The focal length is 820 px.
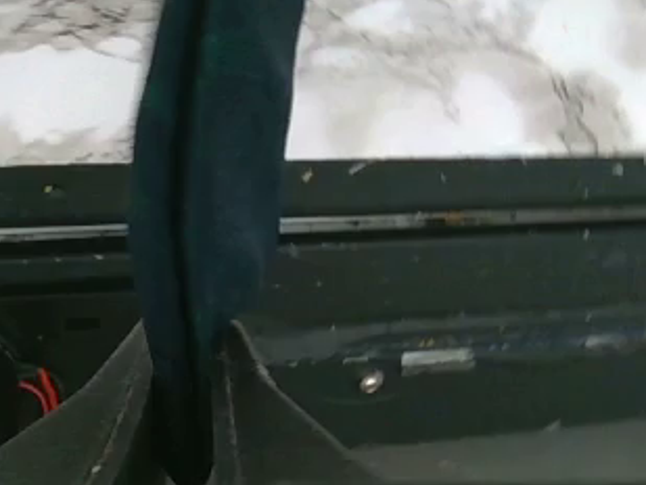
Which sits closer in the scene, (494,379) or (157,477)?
(157,477)

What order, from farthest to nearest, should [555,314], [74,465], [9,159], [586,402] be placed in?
1. [586,402]
2. [555,314]
3. [9,159]
4. [74,465]

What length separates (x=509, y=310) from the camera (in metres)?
0.384

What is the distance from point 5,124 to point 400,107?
0.141 m

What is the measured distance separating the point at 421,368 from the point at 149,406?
280 mm

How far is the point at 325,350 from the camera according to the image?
14.32 inches

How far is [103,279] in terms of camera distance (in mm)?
311

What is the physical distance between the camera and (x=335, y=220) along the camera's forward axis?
33.0 cm

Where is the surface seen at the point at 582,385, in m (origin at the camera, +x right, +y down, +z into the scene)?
(0.128, 0.071, 0.427)

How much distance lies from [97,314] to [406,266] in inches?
5.11

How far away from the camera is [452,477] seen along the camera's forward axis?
0.444m

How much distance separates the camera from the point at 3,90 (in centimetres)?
25.7

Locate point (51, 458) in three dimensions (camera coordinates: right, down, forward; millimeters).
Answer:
(-28, 22, 82)

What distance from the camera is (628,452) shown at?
1.551 ft

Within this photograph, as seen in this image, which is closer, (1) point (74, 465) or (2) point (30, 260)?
(1) point (74, 465)

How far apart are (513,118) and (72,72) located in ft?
0.544

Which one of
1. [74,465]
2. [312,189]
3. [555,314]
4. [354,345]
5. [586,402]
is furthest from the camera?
[586,402]

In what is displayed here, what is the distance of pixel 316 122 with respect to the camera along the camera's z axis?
0.980ft

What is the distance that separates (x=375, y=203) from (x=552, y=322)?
121mm

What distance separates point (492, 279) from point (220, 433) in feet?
0.955

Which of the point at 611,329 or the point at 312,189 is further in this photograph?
the point at 611,329

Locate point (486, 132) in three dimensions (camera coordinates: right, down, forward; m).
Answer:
(0.061, -0.042, 0.323)

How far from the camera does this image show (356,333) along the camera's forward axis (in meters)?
0.365
